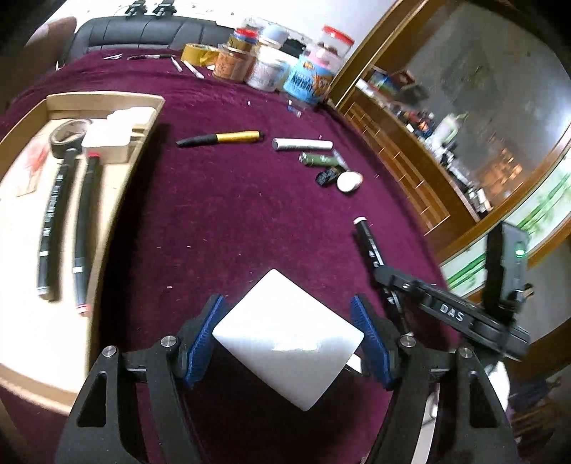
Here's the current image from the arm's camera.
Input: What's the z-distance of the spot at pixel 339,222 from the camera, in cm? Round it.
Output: It's 27 cm away.
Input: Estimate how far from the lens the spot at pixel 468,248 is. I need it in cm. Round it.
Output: Approximately 76 cm.
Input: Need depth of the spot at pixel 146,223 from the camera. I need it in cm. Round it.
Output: Depth: 15 cm.
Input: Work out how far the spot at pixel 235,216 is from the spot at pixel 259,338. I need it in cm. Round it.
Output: Best guess: 13 cm.
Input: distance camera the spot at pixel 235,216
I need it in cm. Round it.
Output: Close to 19 cm.
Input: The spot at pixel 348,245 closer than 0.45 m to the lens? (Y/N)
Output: Y
